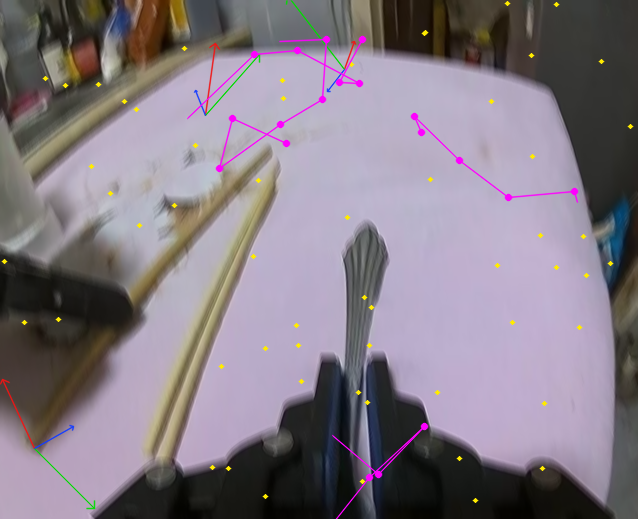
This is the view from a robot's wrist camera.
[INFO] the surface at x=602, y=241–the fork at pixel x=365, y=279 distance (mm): 1059
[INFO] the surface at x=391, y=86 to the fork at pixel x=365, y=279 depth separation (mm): 155
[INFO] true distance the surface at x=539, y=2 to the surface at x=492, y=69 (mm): 748
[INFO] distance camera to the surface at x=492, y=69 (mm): 1363
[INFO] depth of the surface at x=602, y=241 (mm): 866
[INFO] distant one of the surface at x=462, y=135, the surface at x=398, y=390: surface at x=462, y=135
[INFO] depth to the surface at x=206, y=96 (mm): 368
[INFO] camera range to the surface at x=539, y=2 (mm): 664
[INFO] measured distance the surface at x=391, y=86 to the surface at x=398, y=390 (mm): 284
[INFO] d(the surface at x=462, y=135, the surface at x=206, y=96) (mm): 269
